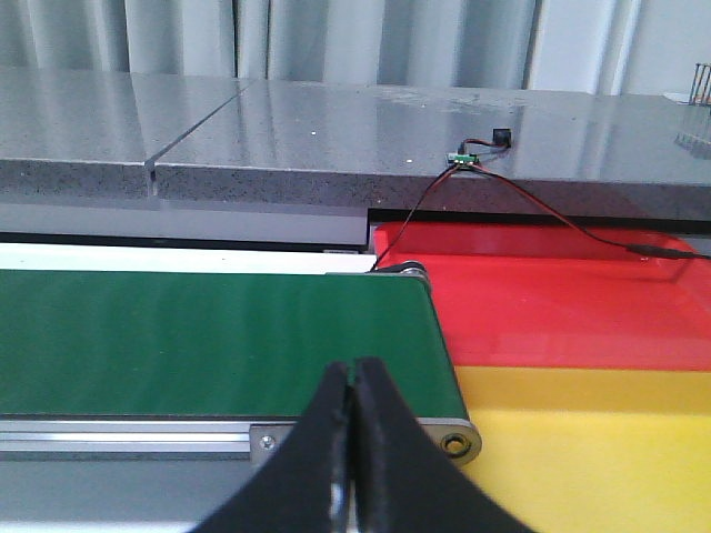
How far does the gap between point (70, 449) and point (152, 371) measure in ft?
0.17

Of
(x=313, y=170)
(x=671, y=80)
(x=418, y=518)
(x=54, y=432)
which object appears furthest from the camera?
(x=671, y=80)

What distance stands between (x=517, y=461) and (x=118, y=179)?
0.45m

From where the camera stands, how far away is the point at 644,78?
3.706ft

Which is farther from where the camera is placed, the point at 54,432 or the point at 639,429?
the point at 639,429

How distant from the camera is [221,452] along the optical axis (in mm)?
273

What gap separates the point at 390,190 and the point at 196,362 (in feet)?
1.01

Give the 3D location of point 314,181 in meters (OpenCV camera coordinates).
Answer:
(-0.038, -0.073, 0.555)

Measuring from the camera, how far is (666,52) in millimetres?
1111

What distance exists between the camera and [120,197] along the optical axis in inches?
22.20

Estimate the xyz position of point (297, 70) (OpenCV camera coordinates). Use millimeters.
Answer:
(-119, -394, 1183)

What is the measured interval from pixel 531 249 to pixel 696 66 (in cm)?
82.5

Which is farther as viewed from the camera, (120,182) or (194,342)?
(120,182)

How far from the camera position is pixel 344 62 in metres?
1.19

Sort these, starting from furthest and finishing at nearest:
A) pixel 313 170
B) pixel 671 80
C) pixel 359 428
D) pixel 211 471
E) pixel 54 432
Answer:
pixel 671 80, pixel 313 170, pixel 211 471, pixel 54 432, pixel 359 428

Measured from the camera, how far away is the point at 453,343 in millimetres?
444

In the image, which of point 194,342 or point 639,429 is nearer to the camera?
point 194,342

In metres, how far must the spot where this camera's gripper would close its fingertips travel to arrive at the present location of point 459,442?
0.17

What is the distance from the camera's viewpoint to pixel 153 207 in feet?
1.90

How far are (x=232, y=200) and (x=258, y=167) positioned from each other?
4.4cm

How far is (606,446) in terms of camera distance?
1.146ft

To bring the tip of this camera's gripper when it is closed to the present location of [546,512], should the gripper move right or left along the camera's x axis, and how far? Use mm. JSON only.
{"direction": "right", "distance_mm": 104}

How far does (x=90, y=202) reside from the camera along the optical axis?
22.71 inches

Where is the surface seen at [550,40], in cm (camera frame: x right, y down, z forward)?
(40.1, -43.1, 111.5)

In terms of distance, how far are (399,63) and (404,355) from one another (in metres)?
1.00

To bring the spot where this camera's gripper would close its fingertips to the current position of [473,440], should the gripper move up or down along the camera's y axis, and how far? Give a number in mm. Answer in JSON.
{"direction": "down", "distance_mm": 60}

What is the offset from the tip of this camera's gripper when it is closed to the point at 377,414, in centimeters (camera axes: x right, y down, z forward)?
(0.1, -0.6, -2.8)
